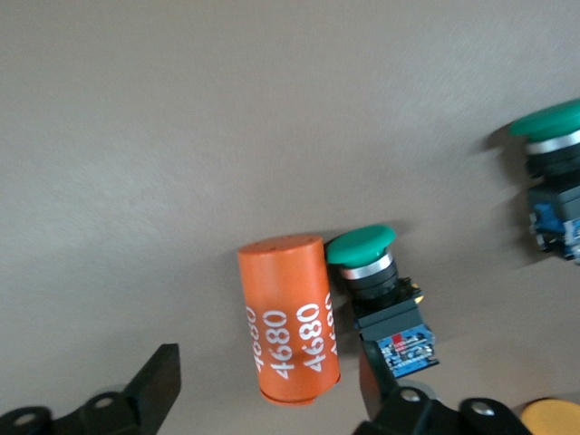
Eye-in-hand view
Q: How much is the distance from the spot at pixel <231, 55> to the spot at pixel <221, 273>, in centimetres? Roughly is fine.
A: 12 centimetres
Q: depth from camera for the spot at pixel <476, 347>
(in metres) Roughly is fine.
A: 0.21 metres
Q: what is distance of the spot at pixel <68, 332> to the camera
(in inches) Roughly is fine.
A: 9 inches
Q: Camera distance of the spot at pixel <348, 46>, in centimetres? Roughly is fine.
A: 19 centimetres
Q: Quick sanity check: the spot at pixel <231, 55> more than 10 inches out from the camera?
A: no
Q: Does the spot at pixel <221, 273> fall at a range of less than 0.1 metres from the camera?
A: no
